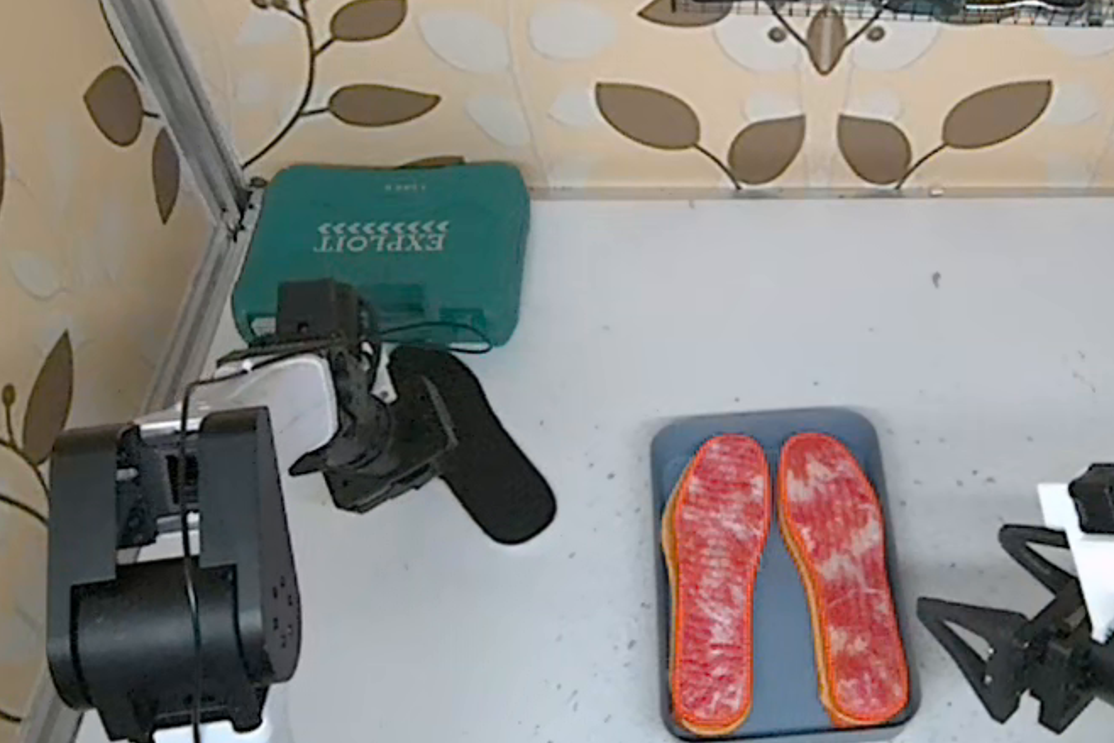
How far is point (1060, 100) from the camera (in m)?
1.182
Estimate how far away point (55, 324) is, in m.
0.991
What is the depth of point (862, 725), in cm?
88.2
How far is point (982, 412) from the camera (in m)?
1.070
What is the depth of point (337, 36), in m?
1.122
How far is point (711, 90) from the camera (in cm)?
116.5
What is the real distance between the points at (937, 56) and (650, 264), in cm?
33.4
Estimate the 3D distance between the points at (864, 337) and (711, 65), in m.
0.285
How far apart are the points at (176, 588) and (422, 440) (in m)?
0.378
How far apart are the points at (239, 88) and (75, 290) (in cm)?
25.8
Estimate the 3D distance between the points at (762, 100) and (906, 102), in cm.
13.7
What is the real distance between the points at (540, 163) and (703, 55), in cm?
21.6
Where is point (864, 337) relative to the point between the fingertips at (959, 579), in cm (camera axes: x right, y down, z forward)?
-2.4, -14.3, 35.7
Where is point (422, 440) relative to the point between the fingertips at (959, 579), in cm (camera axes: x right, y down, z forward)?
-37.1, -7.0, 16.0
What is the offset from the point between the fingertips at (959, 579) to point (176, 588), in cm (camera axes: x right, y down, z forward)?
-38.1, -4.2, -21.7
